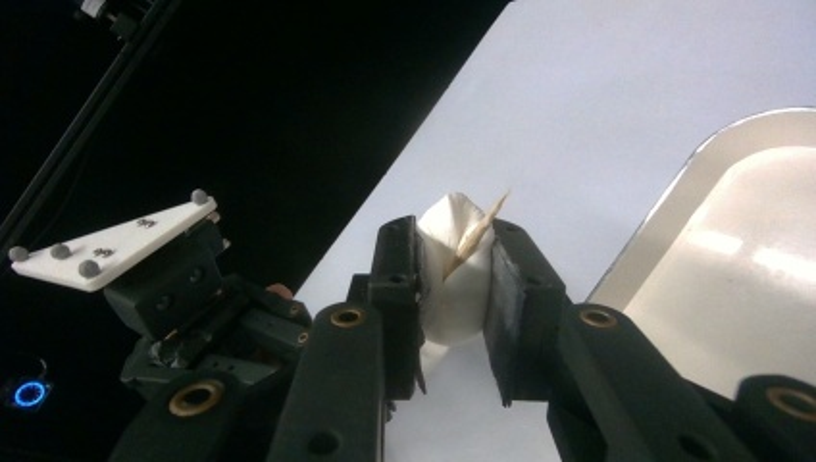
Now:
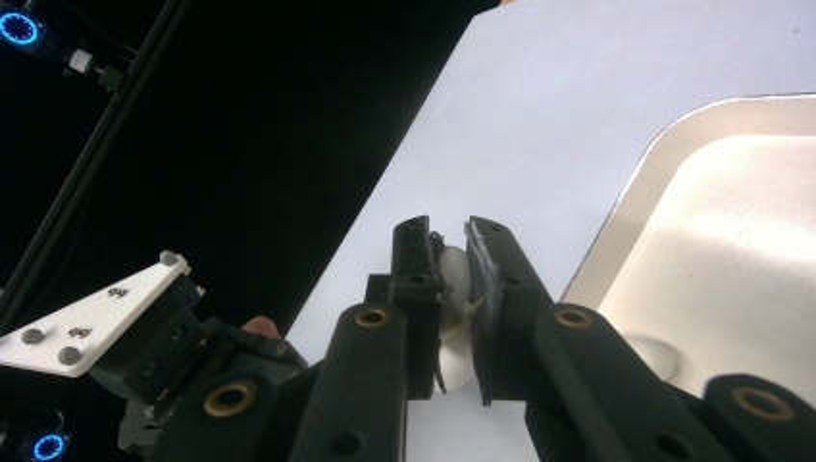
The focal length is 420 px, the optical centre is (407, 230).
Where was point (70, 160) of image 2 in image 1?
[73, 107]
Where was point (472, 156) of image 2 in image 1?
[498, 144]
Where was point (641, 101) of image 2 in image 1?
[688, 103]
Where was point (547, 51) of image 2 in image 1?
[587, 44]
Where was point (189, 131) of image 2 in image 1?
[199, 91]
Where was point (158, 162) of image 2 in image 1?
[164, 119]
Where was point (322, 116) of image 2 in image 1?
[335, 91]
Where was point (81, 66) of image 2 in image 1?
[93, 10]
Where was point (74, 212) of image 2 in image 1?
[72, 160]
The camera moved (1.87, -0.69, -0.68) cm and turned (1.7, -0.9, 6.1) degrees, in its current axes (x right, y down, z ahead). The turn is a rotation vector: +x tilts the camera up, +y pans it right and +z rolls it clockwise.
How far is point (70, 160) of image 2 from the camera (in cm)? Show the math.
In image 1: (73, 107)
Lens distortion: small
Without the rotation = (73, 107) rotated by (-1.7, 0.9, -6.1) degrees = (76, 157)
Shift in x = 76 − 70 = 6 px, too small to triangulate
Estimated depth ≈ 86.8 cm
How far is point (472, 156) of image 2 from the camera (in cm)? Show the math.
In image 1: (498, 144)
Lens distortion: small
Without the rotation = (498, 144) rotated by (-1.7, 0.9, -6.1) degrees = (495, 147)
Shift in x = 495 − 472 = 23 px
Pixels from centre = 495 − 407 = 88 px
Depth = (focal length × move right − pixels from centre × move ahead) ÷ shift = (420 × 1.87 − 88 × (-0.68)) ÷ 23 = (785.4 − (-59.84)) ÷ 23 = 845.24 ÷ 23 = 36.7 cm
